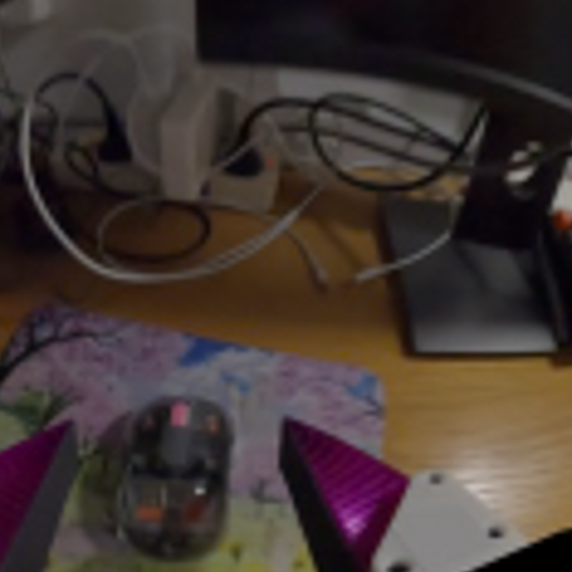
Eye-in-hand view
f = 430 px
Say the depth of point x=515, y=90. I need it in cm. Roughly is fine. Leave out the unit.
19
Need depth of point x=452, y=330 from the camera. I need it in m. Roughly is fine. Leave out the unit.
0.32
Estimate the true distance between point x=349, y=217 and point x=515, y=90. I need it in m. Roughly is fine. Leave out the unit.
0.24
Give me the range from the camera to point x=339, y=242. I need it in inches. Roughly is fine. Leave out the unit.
15
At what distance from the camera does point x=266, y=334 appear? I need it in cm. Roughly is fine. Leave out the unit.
31
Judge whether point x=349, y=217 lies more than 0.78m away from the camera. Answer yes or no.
no
